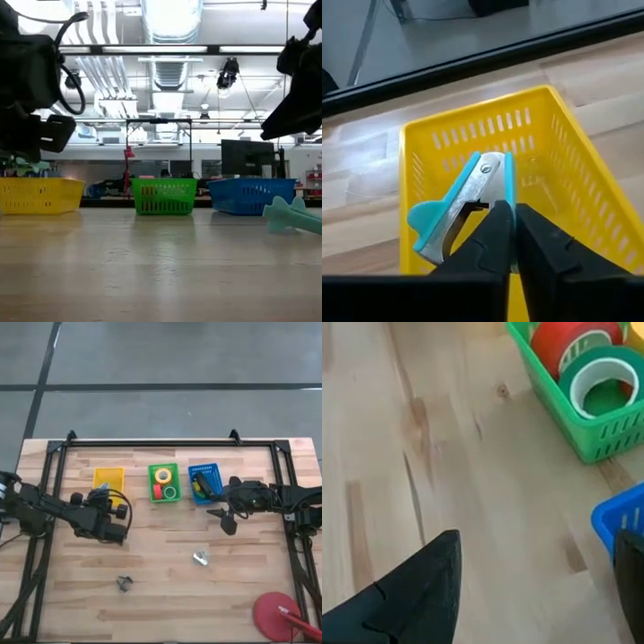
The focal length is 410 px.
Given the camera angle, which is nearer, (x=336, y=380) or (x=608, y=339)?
(x=608, y=339)

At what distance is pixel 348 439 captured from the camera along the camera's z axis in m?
0.310

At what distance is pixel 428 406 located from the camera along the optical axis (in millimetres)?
318

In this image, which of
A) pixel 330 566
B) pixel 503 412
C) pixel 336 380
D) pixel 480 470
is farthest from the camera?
pixel 336 380

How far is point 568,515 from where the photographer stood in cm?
24.7

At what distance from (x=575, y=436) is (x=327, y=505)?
6.63 inches

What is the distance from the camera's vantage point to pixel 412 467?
0.938 feet

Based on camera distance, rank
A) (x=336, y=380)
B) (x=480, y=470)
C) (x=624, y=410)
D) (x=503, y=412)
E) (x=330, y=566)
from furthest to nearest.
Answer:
(x=336, y=380), (x=503, y=412), (x=480, y=470), (x=330, y=566), (x=624, y=410)

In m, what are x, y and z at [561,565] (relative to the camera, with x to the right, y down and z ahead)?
(0.045, 0.047, 0.230)

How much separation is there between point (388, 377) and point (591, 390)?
0.167 meters

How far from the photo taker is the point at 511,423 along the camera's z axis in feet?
0.969

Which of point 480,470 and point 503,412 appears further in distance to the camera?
point 503,412

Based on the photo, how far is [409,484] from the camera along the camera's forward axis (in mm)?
278

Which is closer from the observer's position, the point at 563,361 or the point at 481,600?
the point at 481,600

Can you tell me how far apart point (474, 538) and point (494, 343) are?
18.4cm

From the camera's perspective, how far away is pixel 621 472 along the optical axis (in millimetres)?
258

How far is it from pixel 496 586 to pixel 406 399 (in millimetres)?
172

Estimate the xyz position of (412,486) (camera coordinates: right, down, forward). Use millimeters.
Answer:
(-46, 2, 277)

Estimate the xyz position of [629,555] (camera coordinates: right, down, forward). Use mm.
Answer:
(38, 19, 104)

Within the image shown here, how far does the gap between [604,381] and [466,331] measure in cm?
14.3

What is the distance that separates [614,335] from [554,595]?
0.569ft

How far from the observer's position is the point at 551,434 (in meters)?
0.285

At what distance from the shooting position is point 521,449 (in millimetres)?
280
